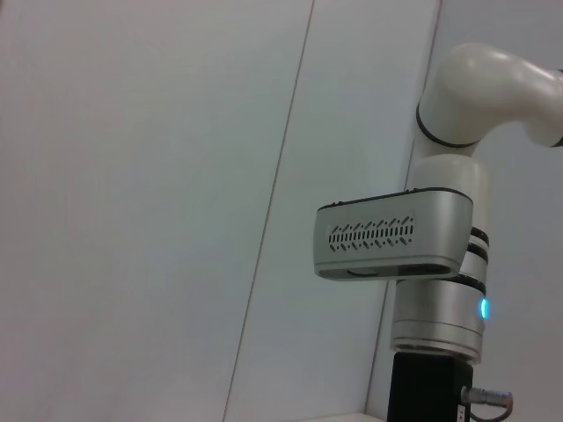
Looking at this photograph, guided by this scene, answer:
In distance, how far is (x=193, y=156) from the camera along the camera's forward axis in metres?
0.613

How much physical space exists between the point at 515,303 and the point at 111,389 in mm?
638

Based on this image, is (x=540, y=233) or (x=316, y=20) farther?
(x=540, y=233)

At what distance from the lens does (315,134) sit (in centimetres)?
79.2

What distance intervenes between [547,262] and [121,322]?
66.2 centimetres

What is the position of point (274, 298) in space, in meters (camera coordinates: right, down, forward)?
(-0.001, 0.120, 0.753)

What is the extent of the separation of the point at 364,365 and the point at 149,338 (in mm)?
499

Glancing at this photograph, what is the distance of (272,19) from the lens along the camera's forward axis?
2.280 feet

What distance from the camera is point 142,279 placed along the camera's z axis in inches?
22.63

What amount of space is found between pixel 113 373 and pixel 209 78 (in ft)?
1.117

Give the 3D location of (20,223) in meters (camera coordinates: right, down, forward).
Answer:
(-0.222, 0.009, 0.471)

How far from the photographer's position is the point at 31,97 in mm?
468

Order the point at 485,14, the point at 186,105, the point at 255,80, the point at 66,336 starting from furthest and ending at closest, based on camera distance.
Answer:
1. the point at 485,14
2. the point at 255,80
3. the point at 186,105
4. the point at 66,336

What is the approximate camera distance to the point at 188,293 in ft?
2.058

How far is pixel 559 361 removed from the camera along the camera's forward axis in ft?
2.672

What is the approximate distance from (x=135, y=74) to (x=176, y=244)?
0.189m

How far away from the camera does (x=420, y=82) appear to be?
102.7 cm

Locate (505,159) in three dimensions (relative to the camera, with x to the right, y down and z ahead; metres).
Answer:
(0.395, -0.093, 0.928)

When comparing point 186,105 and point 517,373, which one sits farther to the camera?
point 517,373

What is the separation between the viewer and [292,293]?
0.783 m

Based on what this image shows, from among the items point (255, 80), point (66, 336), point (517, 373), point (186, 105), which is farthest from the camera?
point (517, 373)

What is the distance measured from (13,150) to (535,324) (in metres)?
0.771

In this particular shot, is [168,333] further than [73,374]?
Yes
